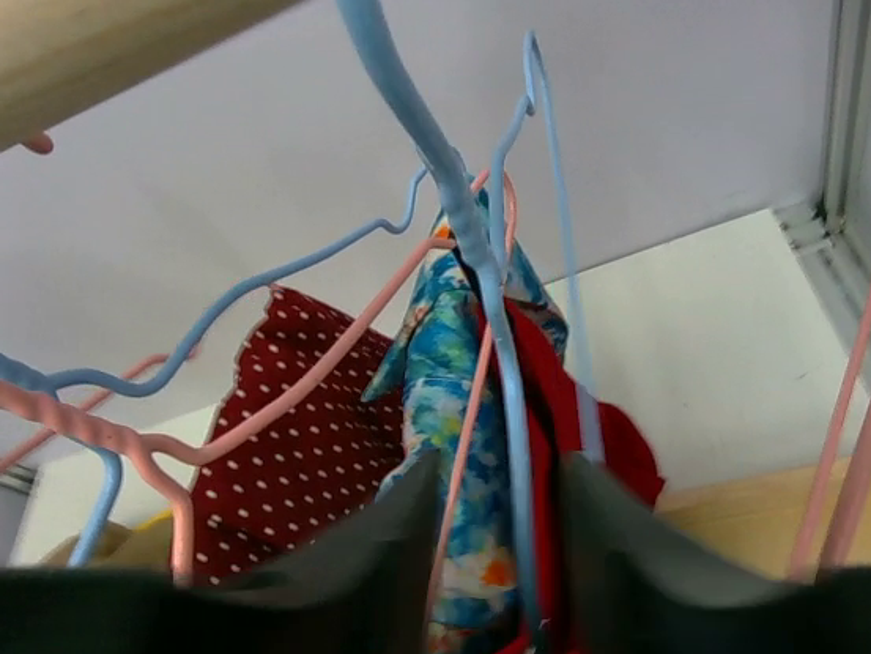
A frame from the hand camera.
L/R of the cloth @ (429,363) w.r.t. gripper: Left.
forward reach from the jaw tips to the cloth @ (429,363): 110 mm.
